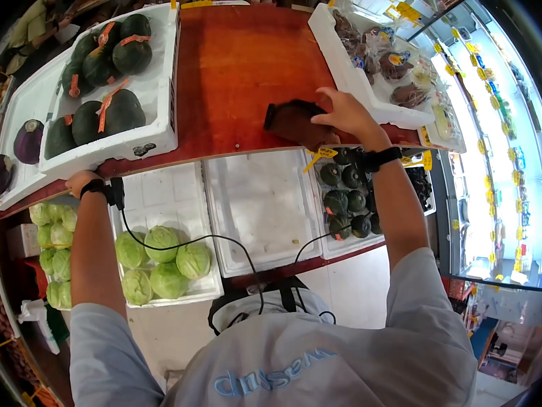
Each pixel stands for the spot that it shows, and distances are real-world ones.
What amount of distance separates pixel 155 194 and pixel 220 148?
0.51 metres

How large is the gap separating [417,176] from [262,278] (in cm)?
109.8

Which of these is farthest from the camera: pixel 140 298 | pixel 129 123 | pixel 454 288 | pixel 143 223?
pixel 454 288

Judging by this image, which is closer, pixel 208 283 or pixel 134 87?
pixel 134 87

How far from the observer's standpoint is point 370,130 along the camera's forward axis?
1.049 feet

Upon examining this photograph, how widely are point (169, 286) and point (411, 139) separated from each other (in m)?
1.00

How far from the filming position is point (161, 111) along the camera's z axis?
304 mm

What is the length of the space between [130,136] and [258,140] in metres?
0.28

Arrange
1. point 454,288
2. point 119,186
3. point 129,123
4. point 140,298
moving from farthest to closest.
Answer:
1. point 454,288
2. point 140,298
3. point 119,186
4. point 129,123

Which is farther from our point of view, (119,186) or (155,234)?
(155,234)

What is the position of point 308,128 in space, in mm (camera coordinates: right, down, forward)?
(79, -160, 420)

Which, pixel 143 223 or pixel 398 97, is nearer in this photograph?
pixel 398 97

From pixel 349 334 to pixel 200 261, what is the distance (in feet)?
1.81

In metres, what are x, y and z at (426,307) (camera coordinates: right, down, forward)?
(0.205, 0.134, 0.192)

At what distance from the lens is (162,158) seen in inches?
15.76

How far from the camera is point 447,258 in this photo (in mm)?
1710

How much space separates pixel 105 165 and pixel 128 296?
1.702 feet

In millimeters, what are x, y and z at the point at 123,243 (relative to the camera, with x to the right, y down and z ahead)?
(-549, 144, 626)

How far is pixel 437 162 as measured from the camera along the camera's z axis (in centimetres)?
173.3

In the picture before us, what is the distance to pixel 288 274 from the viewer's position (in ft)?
2.98

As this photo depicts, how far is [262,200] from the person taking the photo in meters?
0.85

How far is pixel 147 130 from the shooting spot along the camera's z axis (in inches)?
11.68

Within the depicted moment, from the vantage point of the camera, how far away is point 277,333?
311 mm
